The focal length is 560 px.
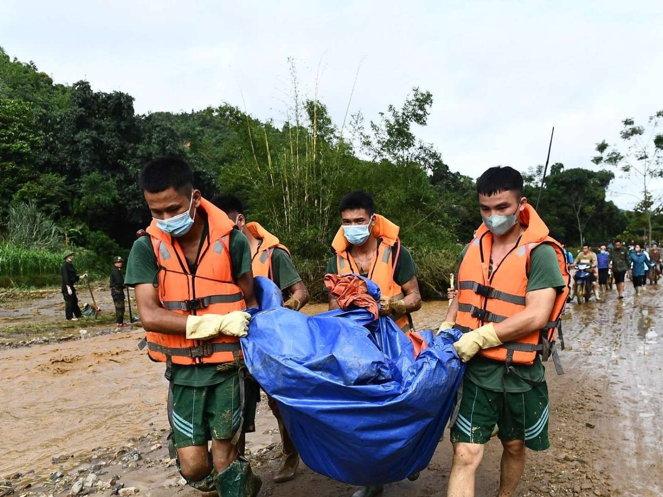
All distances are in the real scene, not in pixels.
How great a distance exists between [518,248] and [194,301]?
64.2 inches

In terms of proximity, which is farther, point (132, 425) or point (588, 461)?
point (132, 425)

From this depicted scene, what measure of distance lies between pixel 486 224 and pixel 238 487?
1.81 metres

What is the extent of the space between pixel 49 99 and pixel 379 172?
2591 centimetres

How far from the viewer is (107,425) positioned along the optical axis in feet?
18.0

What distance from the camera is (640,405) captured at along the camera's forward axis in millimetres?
5143

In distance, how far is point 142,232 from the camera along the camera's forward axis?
3.08 m

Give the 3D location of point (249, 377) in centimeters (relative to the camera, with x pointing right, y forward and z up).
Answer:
(-41, 289, -66)

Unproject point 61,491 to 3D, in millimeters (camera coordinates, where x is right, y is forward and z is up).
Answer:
(-1819, 3962, -1648)

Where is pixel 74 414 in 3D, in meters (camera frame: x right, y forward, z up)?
(-2.60, 5.95, -1.69)

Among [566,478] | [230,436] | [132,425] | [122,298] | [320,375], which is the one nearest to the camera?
[320,375]

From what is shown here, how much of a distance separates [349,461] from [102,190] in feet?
79.3

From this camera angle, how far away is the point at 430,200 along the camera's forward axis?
15887mm

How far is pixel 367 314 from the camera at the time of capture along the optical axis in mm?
2949

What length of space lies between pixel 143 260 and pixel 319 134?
42.1 ft

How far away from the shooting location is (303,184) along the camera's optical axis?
12.8 m

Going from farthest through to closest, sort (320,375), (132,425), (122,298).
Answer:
(122,298), (132,425), (320,375)

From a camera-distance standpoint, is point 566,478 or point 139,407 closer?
point 566,478

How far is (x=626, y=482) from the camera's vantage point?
11.5ft

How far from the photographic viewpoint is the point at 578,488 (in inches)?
135

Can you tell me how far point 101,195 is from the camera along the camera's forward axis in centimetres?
2429

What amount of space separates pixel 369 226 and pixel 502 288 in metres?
1.32
